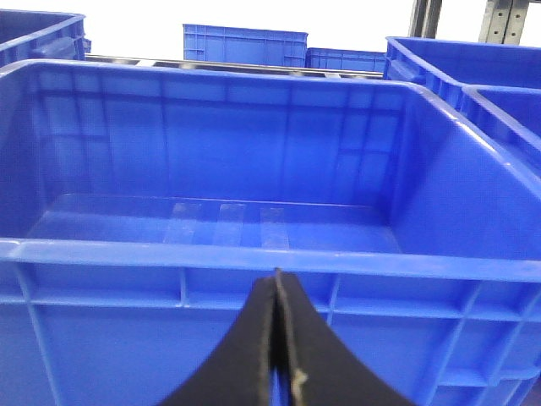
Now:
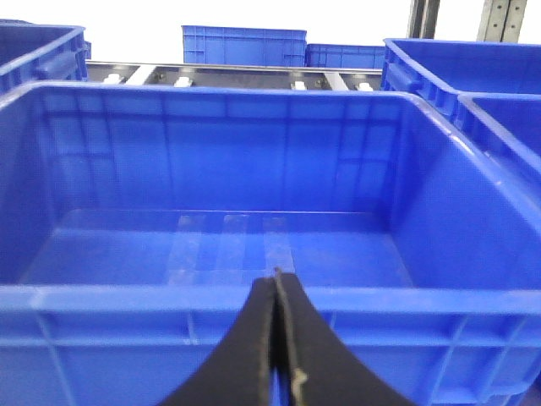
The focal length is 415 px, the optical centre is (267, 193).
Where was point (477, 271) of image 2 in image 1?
[483, 256]
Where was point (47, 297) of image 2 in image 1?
[27, 248]
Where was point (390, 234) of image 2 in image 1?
[391, 228]
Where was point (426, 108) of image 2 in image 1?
[430, 96]
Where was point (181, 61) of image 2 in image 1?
[181, 58]
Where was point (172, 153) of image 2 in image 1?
[169, 137]
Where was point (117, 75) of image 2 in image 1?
hidden
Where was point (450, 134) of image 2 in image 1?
[456, 120]
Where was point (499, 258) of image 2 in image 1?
[507, 241]
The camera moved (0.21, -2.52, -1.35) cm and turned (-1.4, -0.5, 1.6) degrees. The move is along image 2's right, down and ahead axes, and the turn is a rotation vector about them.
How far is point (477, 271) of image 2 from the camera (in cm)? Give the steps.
Match in image 1: (483, 256)
Lens distortion: small
Without the rotation = (483, 256) rotated by (1.4, 0.5, -1.6) degrees = (488, 240)
Parallax in y = 240 − 271 = -31 px
Pixels from centre = 240 − 193 = 47 px
Depth = (focal length × move down − pixels from centre × move ahead) ÷ parallax = (415 × (-2.52) − 47 × (-1.35)) ÷ (-31) = (-1045.8 − (-63.45)) ÷ (-31) = -982.35 ÷ (-31) = 31.7 cm
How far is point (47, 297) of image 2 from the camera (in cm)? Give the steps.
Match in image 1: (27, 248)
Lens distortion: small
Without the rotation = (27, 248) rotated by (1.4, 0.5, -1.6) degrees = (34, 244)
Parallax in y = 244 − 297 = -53 px
Pixels from centre = 244 − 193 = 51 px
Depth = (focal length × move down − pixels from centre × move ahead) ÷ parallax = (415 × (-2.52) − 51 × (-1.35)) ÷ (-53) = (-1045.8 − (-68.85)) ÷ (-53) = -976.95 ÷ (-53) = 18.4 cm
